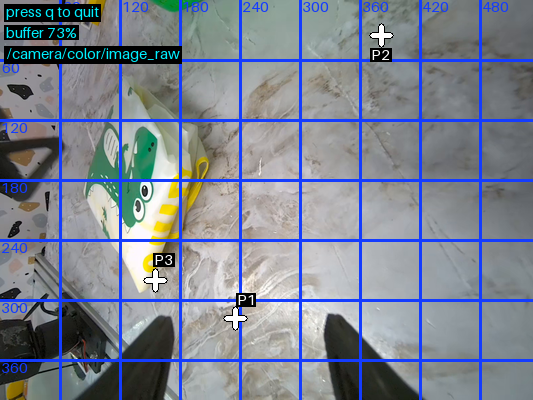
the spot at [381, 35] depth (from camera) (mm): 192
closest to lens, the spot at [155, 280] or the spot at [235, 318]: spot at [235, 318]
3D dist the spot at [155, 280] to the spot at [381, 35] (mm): 383
